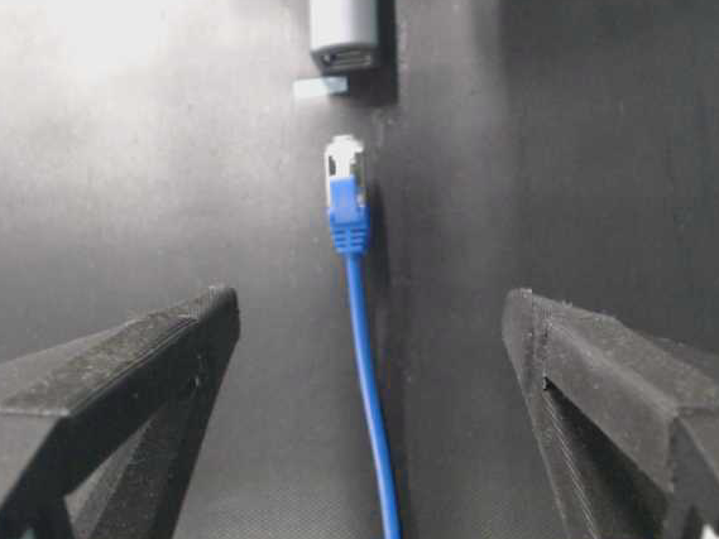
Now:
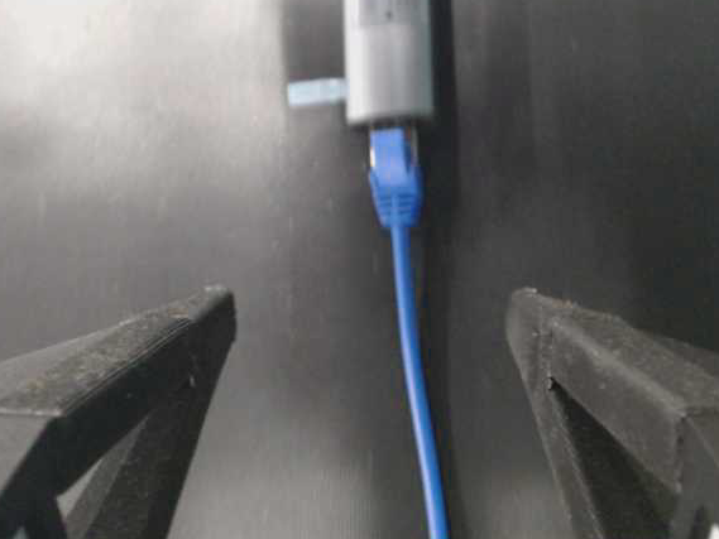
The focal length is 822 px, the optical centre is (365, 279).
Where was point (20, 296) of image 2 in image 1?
[56, 247]
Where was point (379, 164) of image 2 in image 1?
moved
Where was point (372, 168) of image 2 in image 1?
moved
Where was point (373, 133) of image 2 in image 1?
moved
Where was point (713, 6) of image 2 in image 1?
[640, 2]
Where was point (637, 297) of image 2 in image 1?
[581, 240]
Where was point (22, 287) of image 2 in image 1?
[57, 239]
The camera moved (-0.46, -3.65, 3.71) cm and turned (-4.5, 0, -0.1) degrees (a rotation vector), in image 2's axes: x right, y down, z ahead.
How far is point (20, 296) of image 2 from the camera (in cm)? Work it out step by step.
Same point in image 1: (56, 247)
Lens distortion: small
With the camera's turn undone = (56, 247) rotated by (4.5, 0, 0.1) degrees = (54, 181)
Parallax in y = 181 - 296 = -115 px
Pixels from centre = 181 - 279 = -98 px
Depth = (focal length * move down - pixels from centre * move ahead) / parallax = (822 * (-3.65) - (-98) * 3.71) / (-115) = (-3000.3 - (-363.58)) / (-115) = -2636.72 / (-115) = 22.9 cm
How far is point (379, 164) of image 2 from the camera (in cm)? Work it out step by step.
Same point in image 1: it moved, so can't triangulate
Estimated depth ~ 21.6 cm
